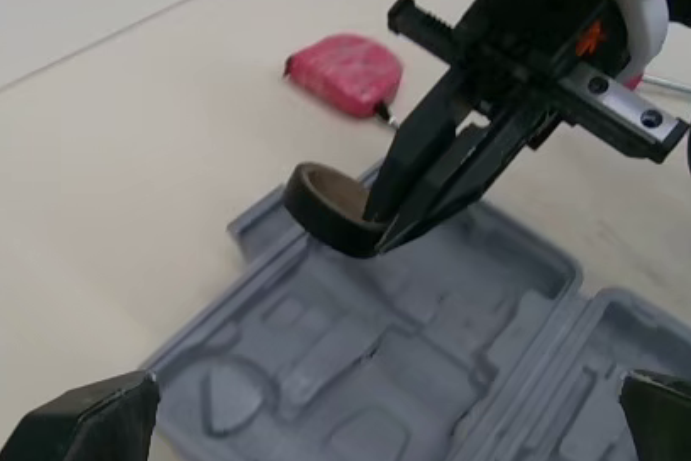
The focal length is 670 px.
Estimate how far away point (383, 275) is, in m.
0.316
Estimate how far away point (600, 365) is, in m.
0.304
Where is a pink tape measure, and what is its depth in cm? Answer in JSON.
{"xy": [346, 66], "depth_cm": 40.3}
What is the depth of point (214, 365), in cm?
27.0
